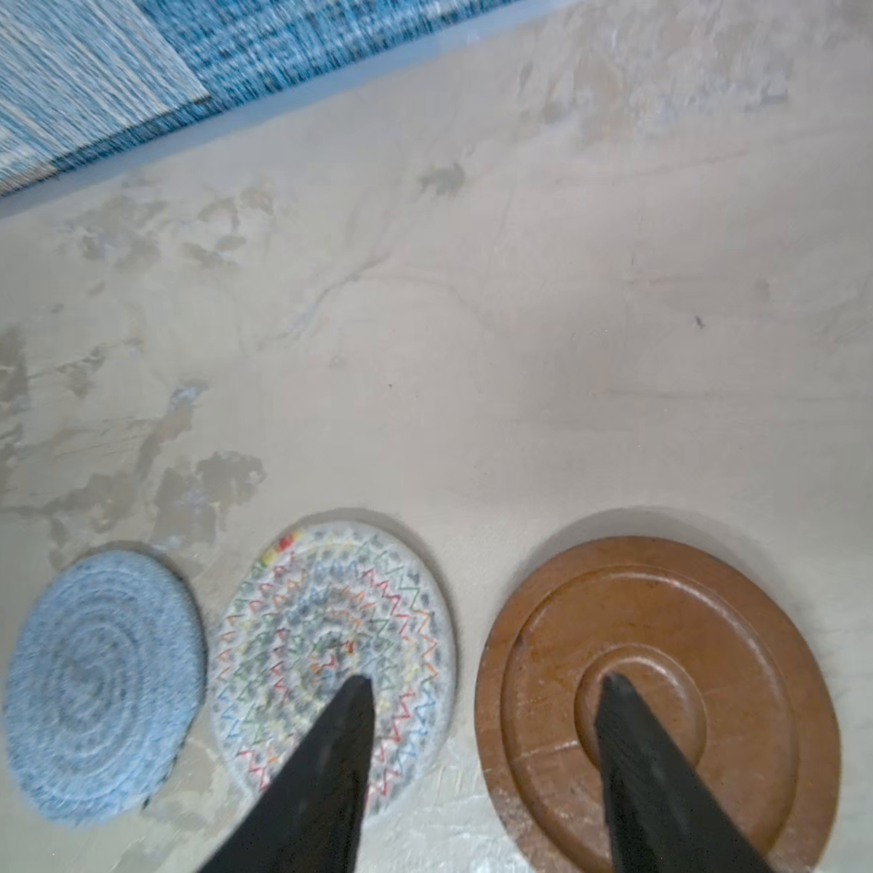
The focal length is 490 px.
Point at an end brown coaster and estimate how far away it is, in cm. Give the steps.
Position in the image: (702, 628)
Endpoints: (475, 704), (832, 704)
Size in the image = 832 − 475 = 357 px
Physical size ≈ 11.0 cm
Distance from the camera = focal length × physical size ÷ size in the image = 490 × 11.0 ÷ 357 = 15.1 cm
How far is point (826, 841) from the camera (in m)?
0.139
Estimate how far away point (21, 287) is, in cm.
29.7
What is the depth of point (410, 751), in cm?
17.6
